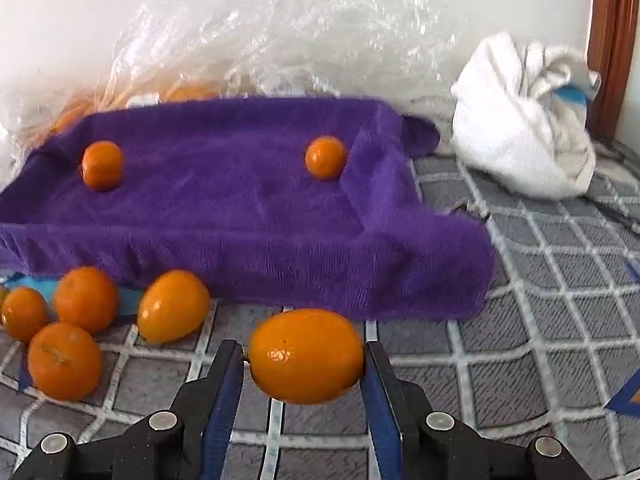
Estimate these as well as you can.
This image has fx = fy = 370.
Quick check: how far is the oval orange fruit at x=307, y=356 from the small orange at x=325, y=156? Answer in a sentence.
As the crow flies, the oval orange fruit at x=307, y=356 to the small orange at x=325, y=156 is 19 cm.
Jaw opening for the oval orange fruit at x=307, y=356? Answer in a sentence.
The width of the oval orange fruit at x=307, y=356 is 3 cm.
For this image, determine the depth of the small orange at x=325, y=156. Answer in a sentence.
From the lens, the small orange at x=325, y=156 is about 26 cm away.
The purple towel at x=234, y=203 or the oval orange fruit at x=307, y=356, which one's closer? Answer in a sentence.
From the camera's viewpoint, the closer of the oval orange fruit at x=307, y=356 and the purple towel at x=234, y=203 is the oval orange fruit.
